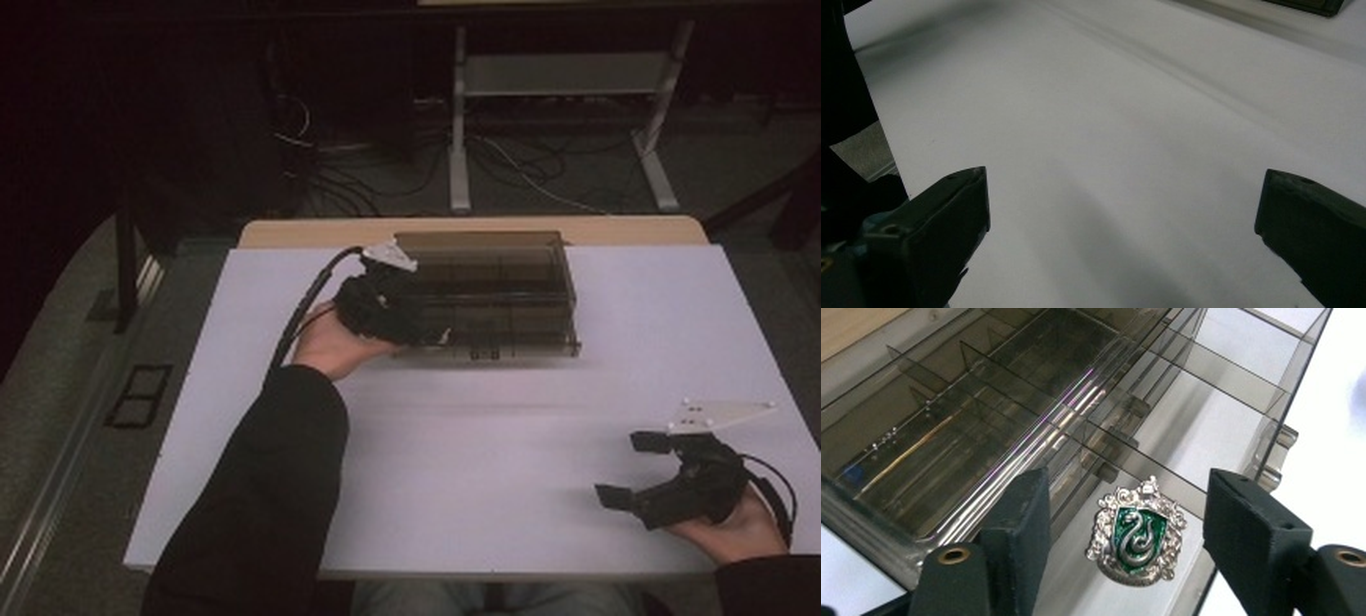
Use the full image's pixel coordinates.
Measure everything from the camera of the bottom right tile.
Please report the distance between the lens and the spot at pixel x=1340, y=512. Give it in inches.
Roughly 9.1 inches
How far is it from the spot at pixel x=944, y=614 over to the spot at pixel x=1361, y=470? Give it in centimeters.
Roughly 30.3 centimeters
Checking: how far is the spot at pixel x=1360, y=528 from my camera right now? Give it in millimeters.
Roughly 226 millimeters
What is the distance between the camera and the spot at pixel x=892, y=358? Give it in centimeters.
Roughly 20.2 centimeters
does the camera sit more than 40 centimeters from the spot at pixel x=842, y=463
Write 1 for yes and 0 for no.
0
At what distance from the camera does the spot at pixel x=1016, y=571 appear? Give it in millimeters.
Roughly 69 millimeters
